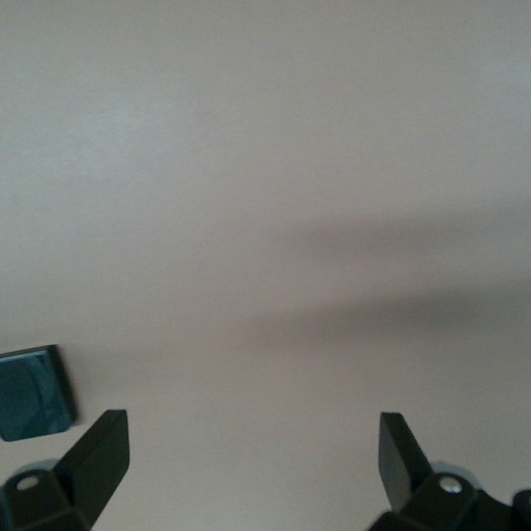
to reach the phone do the jaws go right?
No.
How far to go forward till I'm level with the phone? Answer in mm. Tell me briefly.
Around 226 mm to go.
